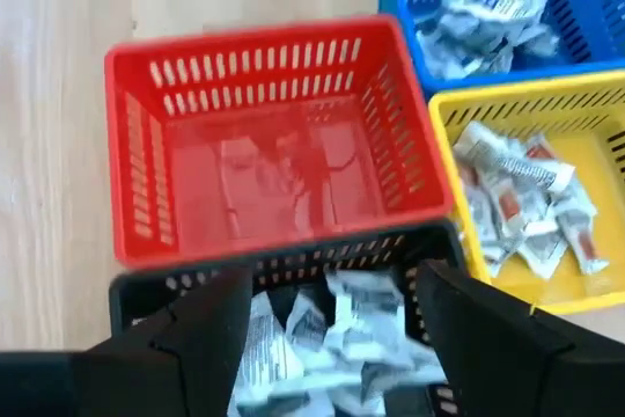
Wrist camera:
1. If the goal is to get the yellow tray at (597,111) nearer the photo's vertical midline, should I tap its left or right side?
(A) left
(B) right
B
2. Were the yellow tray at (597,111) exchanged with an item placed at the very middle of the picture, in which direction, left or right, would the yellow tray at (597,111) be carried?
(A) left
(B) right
A
